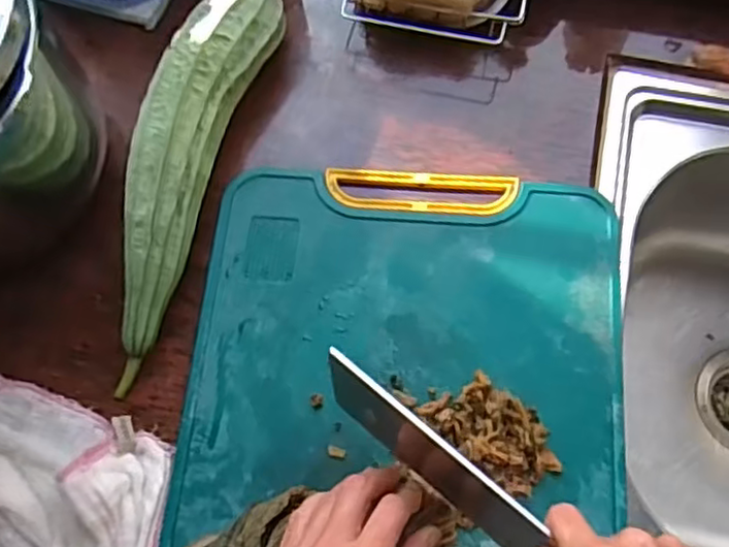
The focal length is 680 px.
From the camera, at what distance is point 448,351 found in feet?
1.556

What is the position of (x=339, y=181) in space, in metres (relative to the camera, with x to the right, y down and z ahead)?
(-0.017, -0.070, 0.526)

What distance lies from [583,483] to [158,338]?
0.310m

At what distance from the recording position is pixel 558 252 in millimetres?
494

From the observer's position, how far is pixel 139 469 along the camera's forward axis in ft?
1.517

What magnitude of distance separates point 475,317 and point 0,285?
0.343 meters

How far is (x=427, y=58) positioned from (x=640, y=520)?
0.404 m

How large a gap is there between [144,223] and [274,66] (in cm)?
17.6

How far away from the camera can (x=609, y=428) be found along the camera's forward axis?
44.8cm

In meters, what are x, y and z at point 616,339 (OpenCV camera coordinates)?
(0.178, 0.046, 0.467)

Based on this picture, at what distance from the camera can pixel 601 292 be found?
0.481 m

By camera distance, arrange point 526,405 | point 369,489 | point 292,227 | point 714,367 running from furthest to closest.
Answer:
1. point 714,367
2. point 292,227
3. point 526,405
4. point 369,489

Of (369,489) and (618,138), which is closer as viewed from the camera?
(369,489)

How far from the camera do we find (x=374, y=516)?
1.215ft

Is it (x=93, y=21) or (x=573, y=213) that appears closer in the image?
(x=573, y=213)

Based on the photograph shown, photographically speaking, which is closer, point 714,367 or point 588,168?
point 588,168

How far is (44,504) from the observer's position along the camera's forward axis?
466 millimetres

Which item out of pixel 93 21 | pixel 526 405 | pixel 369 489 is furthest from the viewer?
pixel 93 21

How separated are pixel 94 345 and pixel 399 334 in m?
0.218

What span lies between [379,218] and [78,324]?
0.752ft

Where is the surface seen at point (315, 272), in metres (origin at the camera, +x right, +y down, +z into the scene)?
(-0.035, 0.000, 0.505)

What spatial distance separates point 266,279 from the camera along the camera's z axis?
0.509m

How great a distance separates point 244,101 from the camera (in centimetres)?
55.4
